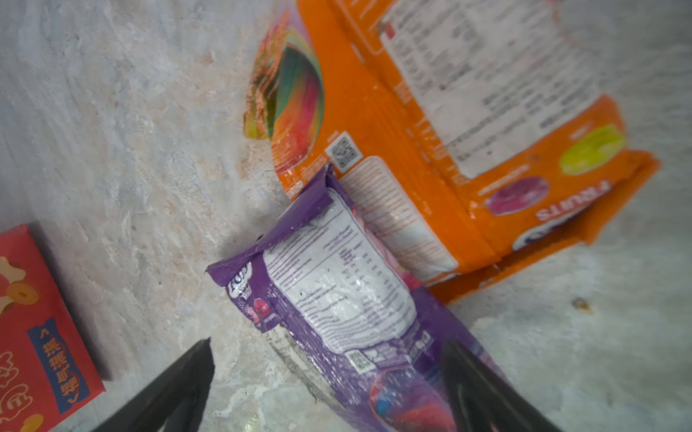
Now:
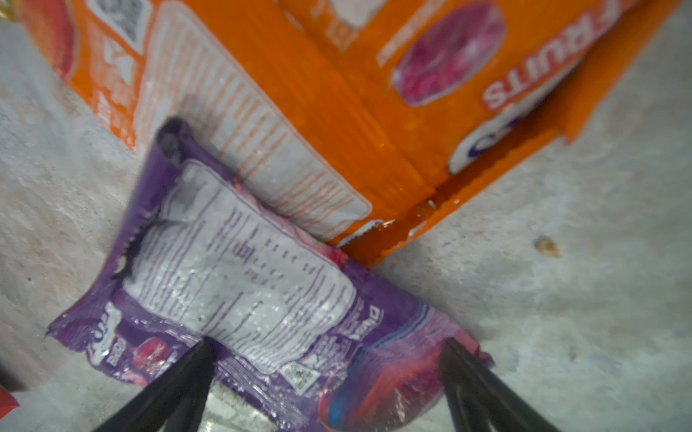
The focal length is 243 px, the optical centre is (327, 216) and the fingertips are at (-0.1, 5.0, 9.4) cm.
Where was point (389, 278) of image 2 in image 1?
[456, 315]
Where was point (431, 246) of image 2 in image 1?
[491, 295]
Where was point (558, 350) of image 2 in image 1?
[596, 395]
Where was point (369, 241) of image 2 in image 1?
[448, 286]
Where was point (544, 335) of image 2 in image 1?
[583, 379]
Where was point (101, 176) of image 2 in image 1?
[248, 218]
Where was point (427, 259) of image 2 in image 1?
[486, 305]
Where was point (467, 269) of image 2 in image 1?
[518, 316]
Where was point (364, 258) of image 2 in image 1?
[442, 298]
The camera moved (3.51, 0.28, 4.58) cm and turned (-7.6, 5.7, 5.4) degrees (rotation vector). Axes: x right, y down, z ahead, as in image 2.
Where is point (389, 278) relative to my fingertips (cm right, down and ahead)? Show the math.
Match in image 1: (456, 315)
Lens distortion: small
Corrected for the turn = (456, 315) rotated by (7.6, -5.7, -5.4) degrees = (429, 265)
Shift in x = 429 − 389 = 40 px
Pixels from centre = 429 − 327 = 102 px
Depth = (focal length × move right − pixels from centre × move ahead) ÷ shift = (243 × 3.51 − 102 × 4.58) ÷ 40 = (852.93 − 467.16) ÷ 40 = 385.77 ÷ 40 = 9.6 cm
Right of the camera ≈ 2.5 cm
Down from the camera ≈ 2.3 cm
Offset = (right, down, depth) − fingertips = (2.5, 2.3, 9.6) − (-0.1, 5.0, 9.4) = (2.6, -2.7, 0.2) cm
Between the fingers? no
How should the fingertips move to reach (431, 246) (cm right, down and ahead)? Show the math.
Match in image 1: (491, 295)
Lens distortion: small
Corrected for the turn = (491, 295) rotated by (7.6, -5.7, -5.4) degrees = (459, 244)
Shift in x = 459 − 431 = 28 px
Pixels from centre = 459 − 327 = 132 px
Depth = (focal length × move right − pixels from centre × move ahead) ÷ shift = (243 × 3.51 − 132 × 4.58) ÷ 28 = (852.93 − 604.56) ÷ 28 = 248.37 ÷ 28 = 8.9 cm
Right of the camera = (x − centre x) × depth ÷ focal length = (431 − 327) × 8.9 ÷ 243 = 3.8 cm
Down from the camera = (y − centre y) × depth ÷ focal length = (246 − 216) × 8.9 ÷ 243 = 1.1 cm
Offset = (right, down, depth) − fingertips = (3.8, 1.1, 8.9) − (-0.1, 5.0, 9.4) = (3.9, -3.9, -0.5) cm
Between the fingers? no
